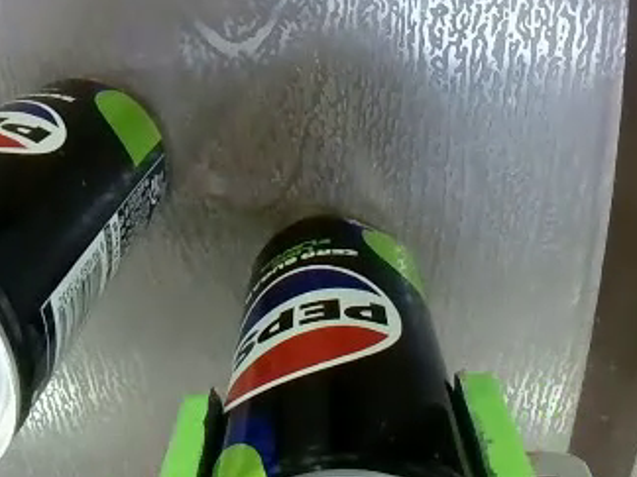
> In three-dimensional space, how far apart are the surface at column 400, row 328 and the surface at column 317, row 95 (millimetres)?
85 millimeters
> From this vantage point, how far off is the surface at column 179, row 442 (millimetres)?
123 millimeters
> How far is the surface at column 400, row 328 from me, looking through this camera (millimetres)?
143 millimeters
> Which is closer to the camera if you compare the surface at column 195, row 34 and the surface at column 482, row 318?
the surface at column 195, row 34
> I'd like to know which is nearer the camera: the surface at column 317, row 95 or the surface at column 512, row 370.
the surface at column 317, row 95
